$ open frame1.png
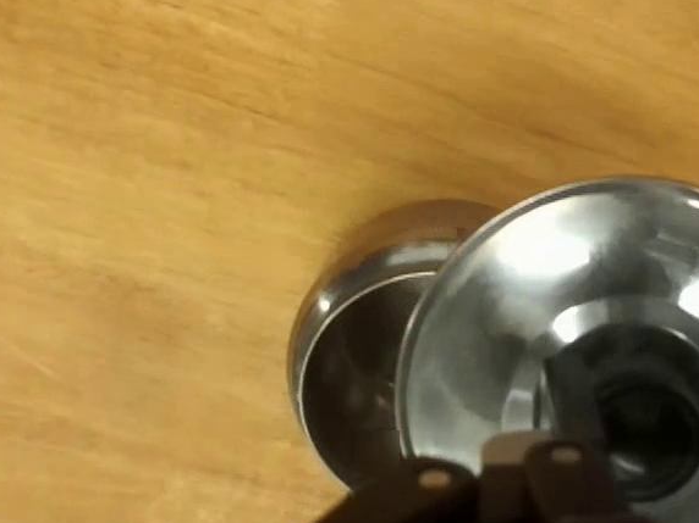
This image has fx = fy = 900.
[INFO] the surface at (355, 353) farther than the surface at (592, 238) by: 12.5 cm.
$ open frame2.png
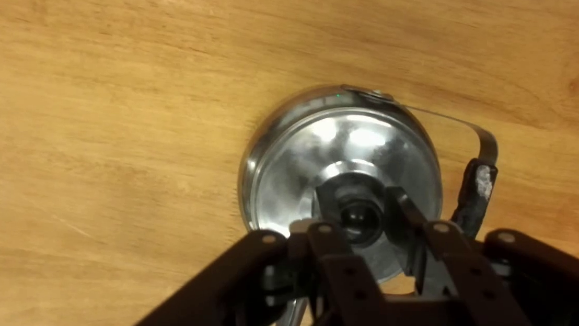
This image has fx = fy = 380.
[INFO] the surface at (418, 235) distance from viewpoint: 13.0 cm.
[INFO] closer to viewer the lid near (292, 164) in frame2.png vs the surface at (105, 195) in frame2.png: The lid near (292, 164) in frame2.png.
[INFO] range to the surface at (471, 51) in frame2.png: 24.7 cm.
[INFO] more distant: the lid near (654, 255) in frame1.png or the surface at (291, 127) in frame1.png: The surface at (291, 127) in frame1.png.
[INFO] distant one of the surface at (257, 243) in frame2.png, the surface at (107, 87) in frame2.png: The surface at (107, 87) in frame2.png.
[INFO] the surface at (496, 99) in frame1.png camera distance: 33.9 cm.
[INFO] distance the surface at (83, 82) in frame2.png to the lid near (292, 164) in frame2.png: 16.0 cm.
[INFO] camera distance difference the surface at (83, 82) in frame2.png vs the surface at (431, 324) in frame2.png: 16.3 cm.
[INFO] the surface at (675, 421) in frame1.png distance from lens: 16.0 cm.
